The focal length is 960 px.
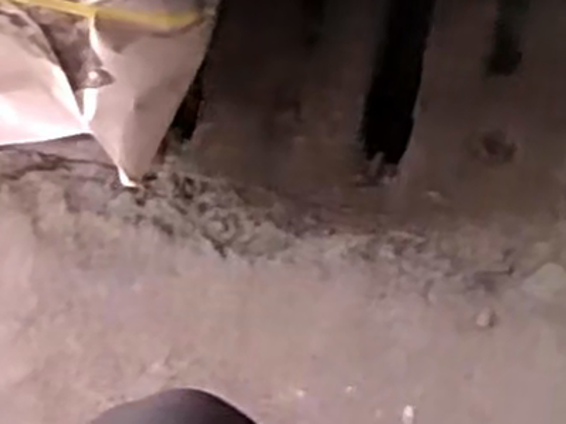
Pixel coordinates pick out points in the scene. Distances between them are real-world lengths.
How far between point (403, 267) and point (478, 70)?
24.8 centimetres

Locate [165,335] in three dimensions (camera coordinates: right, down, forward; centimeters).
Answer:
(-10.9, 11.8, 97.0)

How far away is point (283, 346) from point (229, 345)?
0.054 meters

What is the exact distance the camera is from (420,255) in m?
0.969

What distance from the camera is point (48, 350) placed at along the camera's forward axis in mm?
981

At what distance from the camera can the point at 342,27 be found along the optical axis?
110.1cm

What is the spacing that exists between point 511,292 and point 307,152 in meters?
0.280

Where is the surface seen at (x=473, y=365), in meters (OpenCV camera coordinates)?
(0.184, 0.146, 0.917)

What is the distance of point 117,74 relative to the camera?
2.796 ft

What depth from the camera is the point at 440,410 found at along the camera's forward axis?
35.71 inches

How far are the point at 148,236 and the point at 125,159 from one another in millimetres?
119

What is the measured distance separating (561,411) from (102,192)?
524 mm

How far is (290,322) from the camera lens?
948mm

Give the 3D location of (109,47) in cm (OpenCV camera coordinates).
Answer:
(-14.2, -14.0, 83.6)

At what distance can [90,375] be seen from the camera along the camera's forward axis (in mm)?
971

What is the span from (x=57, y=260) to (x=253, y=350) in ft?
0.711

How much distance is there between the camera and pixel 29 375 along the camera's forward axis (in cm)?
98.1

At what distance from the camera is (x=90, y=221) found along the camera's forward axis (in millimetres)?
1032
